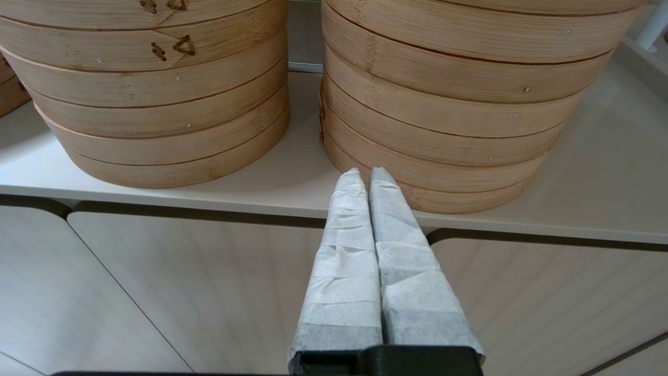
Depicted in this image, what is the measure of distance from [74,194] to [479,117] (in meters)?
0.40

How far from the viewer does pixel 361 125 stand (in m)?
0.30

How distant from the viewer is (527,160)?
28.8cm

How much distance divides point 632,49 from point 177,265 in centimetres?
76.7

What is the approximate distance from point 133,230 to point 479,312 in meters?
0.45

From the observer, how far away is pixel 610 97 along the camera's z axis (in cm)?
47.1

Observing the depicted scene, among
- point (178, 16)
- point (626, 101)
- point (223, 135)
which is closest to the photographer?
point (178, 16)

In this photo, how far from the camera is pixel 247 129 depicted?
34.9cm

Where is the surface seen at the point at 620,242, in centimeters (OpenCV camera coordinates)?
(28.5, 5.3, 33.5)

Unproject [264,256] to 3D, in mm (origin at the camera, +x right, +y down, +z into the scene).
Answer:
(-82, 77, 389)

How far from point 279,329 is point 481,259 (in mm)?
351

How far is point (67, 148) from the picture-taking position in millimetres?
340

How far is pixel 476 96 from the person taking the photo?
23.3cm

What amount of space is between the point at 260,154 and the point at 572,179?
1.118 feet

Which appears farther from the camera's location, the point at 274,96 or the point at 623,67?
the point at 623,67

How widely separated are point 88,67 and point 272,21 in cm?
15.2

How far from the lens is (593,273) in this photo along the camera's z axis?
372 millimetres

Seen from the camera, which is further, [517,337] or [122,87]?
[517,337]

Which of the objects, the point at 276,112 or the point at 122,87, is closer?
the point at 122,87

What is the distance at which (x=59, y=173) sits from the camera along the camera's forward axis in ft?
1.16

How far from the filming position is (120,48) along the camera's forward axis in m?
0.25

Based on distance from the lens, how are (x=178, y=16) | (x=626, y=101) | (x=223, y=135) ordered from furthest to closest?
(x=626, y=101) > (x=223, y=135) > (x=178, y=16)

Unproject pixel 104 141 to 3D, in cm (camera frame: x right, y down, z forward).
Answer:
(-21.4, -4.5, 30.9)
